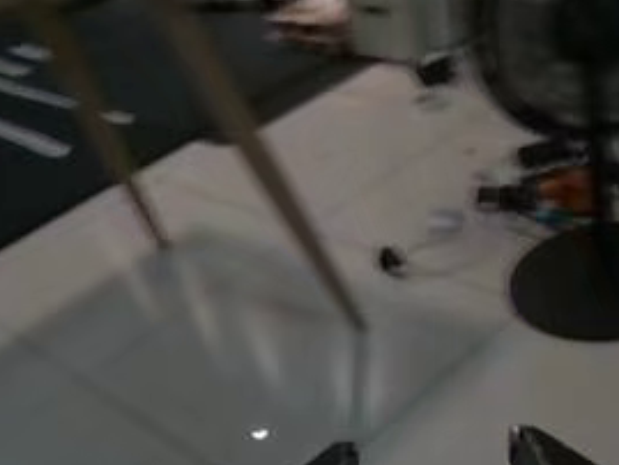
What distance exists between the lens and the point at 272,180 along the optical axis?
1320 millimetres

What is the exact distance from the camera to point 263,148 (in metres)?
1.304

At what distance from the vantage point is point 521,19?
3.909 ft

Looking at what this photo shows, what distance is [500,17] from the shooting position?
1.191m

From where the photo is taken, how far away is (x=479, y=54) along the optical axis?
121.9 cm

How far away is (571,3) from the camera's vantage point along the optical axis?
3.894 ft

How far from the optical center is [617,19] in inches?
46.48
